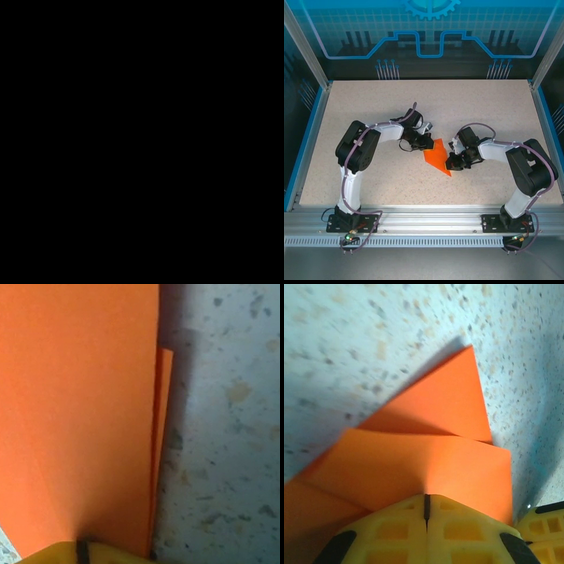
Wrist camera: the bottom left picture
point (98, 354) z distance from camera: 7 centimetres.
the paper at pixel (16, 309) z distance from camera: 8 centimetres.
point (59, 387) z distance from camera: 8 centimetres.
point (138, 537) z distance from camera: 8 centimetres.
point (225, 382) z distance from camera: 7 centimetres.
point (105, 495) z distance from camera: 8 centimetres.
